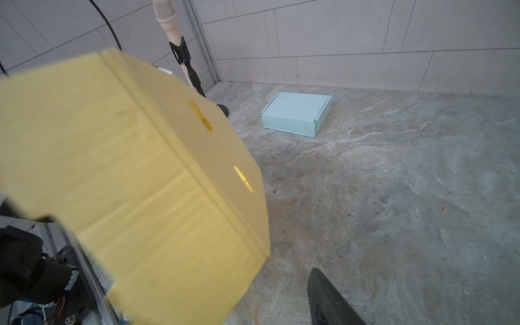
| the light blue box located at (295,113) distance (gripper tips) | 16.7 inches |
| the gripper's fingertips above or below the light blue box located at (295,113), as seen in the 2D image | below |
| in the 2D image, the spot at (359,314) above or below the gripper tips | below |
